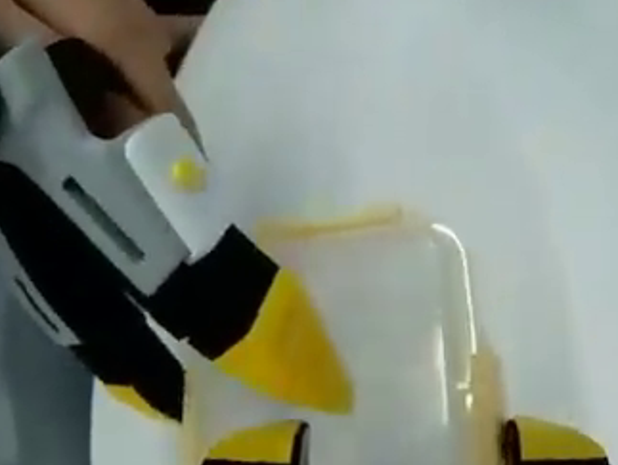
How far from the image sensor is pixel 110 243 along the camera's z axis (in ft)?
0.262

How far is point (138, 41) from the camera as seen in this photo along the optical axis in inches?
3.81

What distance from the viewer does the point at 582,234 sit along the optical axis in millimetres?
181

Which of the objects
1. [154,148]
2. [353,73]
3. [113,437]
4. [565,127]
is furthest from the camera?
[353,73]

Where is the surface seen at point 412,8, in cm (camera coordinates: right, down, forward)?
(8.9, -21.5, 33.5)

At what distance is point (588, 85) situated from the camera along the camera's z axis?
22.2 cm

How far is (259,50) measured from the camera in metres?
0.392

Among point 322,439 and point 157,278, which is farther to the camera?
point 322,439

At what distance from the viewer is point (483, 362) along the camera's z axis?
0.175 meters

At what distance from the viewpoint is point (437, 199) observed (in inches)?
8.94

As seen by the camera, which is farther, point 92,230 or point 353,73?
point 353,73

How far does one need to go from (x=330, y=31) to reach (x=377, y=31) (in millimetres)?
52

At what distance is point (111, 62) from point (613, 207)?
239 millimetres

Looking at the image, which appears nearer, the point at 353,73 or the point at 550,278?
the point at 550,278

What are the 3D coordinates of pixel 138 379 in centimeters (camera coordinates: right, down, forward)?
(-6.4, 5.2, 13.2)

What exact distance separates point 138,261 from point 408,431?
153mm

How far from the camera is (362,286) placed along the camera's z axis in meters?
0.221

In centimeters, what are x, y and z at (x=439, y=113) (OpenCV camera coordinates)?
(8.6, -8.2, 25.8)

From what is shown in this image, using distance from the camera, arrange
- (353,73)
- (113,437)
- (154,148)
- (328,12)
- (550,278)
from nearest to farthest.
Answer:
(154,148), (550,278), (113,437), (353,73), (328,12)

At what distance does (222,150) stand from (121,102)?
237 millimetres

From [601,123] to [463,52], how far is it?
0.406ft

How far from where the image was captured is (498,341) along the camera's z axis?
0.177 m

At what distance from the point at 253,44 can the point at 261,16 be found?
67 mm
